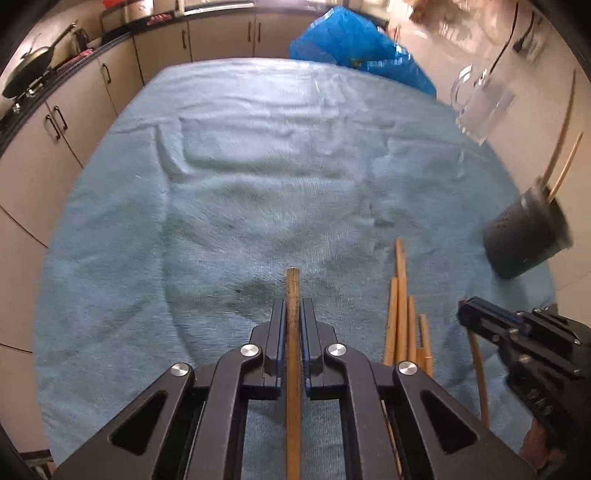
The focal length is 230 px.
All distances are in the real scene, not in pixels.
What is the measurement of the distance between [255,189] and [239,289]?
0.267 feet

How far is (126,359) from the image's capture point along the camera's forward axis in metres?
0.106

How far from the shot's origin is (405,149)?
234mm

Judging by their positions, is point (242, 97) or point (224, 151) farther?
point (242, 97)

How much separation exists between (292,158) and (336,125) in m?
0.087

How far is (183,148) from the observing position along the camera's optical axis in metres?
0.189

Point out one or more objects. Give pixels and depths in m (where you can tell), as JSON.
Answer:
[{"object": "long wooden stick", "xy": [294, 288], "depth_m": 0.135}, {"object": "blue plastic bag", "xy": [355, 48]}, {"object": "glass mug", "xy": [480, 107]}, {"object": "blue cloth", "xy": [259, 185], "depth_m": 0.178}]

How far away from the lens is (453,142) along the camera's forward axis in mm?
277

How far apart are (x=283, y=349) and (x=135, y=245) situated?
0.135 meters

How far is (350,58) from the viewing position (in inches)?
19.76

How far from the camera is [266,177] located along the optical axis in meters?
0.183

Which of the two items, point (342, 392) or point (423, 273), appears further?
point (423, 273)

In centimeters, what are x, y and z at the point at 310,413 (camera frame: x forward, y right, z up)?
(11.1, 1.0, -10.1)

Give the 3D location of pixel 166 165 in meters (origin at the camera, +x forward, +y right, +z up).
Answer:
(0.177, -0.118, 0.076)

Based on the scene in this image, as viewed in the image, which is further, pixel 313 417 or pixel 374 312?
pixel 374 312

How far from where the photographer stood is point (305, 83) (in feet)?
0.912

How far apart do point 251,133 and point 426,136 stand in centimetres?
24.8

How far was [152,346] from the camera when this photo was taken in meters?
0.114
